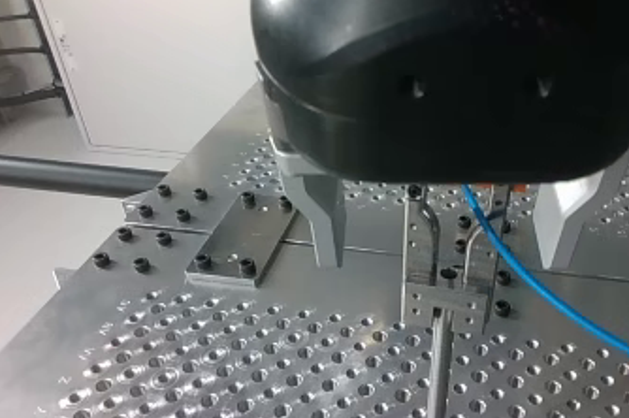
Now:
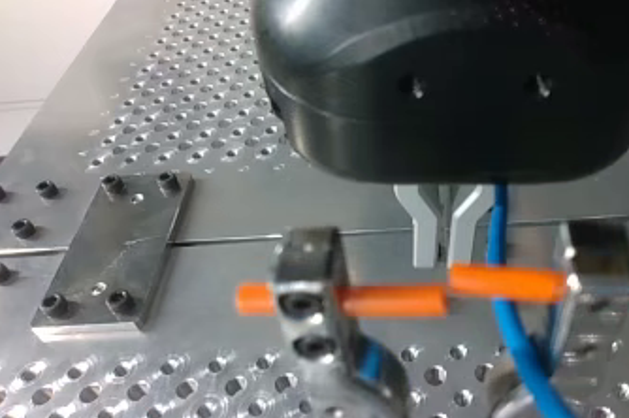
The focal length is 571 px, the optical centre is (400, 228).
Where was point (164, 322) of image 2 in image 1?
[272, 285]
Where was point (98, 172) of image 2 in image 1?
[236, 189]
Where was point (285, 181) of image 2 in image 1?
[364, 216]
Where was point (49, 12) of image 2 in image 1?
[171, 82]
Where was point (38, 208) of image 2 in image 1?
[192, 205]
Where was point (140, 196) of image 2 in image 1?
[265, 208]
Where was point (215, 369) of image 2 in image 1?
[302, 317]
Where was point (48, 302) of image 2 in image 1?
[199, 258]
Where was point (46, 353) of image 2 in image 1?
[192, 289]
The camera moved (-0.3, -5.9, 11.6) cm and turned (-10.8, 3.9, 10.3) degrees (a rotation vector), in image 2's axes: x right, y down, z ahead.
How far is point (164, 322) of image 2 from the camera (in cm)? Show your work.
Same point in image 1: (272, 285)
Lens distortion: small
With the camera's turn undone = (272, 285) rotated by (10.8, -3.9, -10.3) degrees = (234, 203)
Shift in y = 203 − 322 = -119 px
Pixels from centre = 203 − 228 = -25 px
Depth = (focal length × move down − pixels from centre × move ahead) ÷ shift = (571 × (-5.9) − (-25) × 11.6) ÷ (-119) = (-3368.9 − (-290)) ÷ (-119) = -3078.9 ÷ (-119) = 25.9 cm
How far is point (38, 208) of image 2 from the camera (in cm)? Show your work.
Same point in image 1: (192, 205)
Lens distortion: small
With the camera's turn undone = (192, 205) rotated by (10.8, -3.9, -10.3) degrees = (131, 137)
Shift in x = 131 − 38 = 93 px
Pixels from centre = 131 − 400 = -269 px
Depth = (focal length × move right − pixels from centre × move ahead) ÷ shift = (571 × (-0.3) − (-269) × 11.6) ÷ 93 = (-171.3 − (-3120.4)) ÷ 93 = 2949.1 ÷ 93 = 31.7 cm
